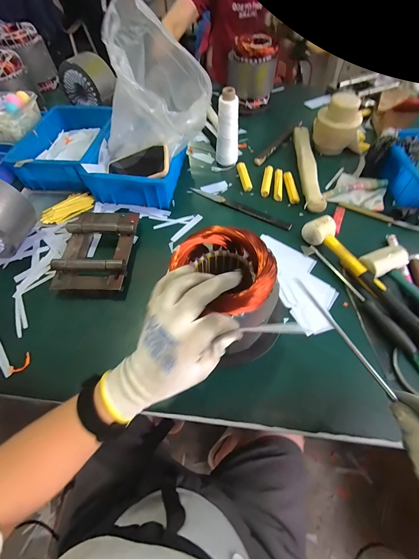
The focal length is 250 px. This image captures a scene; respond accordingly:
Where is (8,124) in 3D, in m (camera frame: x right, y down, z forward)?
(-0.507, -0.390, 0.626)

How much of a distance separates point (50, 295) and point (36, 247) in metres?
0.139

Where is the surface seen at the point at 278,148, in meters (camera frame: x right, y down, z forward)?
(0.207, -0.395, 0.749)

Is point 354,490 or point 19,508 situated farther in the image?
point 354,490

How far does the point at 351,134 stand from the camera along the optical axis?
66.6cm

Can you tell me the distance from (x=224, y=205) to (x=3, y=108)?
24.62 inches

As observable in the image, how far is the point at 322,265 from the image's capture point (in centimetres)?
51.0

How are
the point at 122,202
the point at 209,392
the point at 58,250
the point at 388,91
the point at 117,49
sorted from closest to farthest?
the point at 209,392 → the point at 117,49 → the point at 58,250 → the point at 122,202 → the point at 388,91

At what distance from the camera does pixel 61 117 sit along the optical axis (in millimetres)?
704

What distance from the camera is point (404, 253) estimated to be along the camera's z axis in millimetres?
473

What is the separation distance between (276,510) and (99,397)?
16.83 inches

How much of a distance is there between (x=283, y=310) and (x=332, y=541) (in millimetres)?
945

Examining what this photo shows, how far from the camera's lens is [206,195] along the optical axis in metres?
0.634

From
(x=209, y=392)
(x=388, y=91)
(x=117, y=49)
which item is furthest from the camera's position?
(x=388, y=91)

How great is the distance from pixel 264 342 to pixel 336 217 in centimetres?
35.8

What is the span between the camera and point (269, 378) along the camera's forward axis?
40.6 centimetres

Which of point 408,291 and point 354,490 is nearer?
point 408,291

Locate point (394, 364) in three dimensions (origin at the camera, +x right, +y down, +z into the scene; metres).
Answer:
(0.300, 0.139, 0.404)

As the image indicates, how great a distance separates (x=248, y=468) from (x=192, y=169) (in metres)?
0.725

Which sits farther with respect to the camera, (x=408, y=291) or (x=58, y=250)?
(x=58, y=250)

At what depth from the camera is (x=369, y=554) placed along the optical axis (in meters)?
0.819

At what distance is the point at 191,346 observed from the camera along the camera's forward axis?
0.227 m

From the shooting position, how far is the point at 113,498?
434 mm
